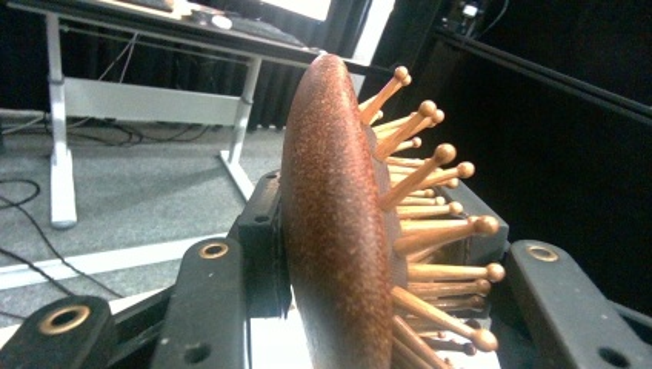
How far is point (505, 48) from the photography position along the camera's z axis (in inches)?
44.15

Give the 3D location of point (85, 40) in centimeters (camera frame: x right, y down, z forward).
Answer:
(-106.1, -63.6, 145.9)

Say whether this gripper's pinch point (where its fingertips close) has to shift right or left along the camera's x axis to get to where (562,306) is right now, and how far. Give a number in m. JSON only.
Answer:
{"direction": "right", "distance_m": 0.032}

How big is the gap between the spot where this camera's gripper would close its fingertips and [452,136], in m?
1.280

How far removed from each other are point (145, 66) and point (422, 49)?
132.1cm

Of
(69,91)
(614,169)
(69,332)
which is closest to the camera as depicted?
(69,332)

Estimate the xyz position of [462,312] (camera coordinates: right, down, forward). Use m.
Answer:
(0.032, 0.031, 0.079)

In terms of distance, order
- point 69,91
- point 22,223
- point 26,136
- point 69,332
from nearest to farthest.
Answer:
point 69,332, point 22,223, point 69,91, point 26,136

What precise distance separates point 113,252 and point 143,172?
51.1cm

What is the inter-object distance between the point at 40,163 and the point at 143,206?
491mm

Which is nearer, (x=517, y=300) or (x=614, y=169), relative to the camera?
(x=517, y=300)

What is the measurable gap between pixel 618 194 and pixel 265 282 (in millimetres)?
1113

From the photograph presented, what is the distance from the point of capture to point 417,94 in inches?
52.93

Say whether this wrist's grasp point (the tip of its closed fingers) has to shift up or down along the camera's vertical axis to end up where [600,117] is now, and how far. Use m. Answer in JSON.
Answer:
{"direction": "up", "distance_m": 0.191}

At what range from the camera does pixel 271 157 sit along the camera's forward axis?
81.37 inches

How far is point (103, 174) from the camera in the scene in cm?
146.5

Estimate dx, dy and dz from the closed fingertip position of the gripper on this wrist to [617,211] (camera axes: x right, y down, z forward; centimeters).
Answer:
(75.7, 6.2, 75.8)

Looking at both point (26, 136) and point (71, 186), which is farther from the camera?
point (26, 136)

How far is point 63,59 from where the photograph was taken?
146.0 centimetres

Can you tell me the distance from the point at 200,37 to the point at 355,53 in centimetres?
143.1

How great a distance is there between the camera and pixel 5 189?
1.241 m

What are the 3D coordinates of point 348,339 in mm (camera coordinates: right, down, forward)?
(4, 28, 60)

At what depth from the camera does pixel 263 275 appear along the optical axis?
0.078 metres

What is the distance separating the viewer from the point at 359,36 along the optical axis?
214.6 centimetres

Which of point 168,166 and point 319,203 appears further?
point 168,166

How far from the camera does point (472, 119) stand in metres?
1.217

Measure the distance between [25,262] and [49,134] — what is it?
825 mm
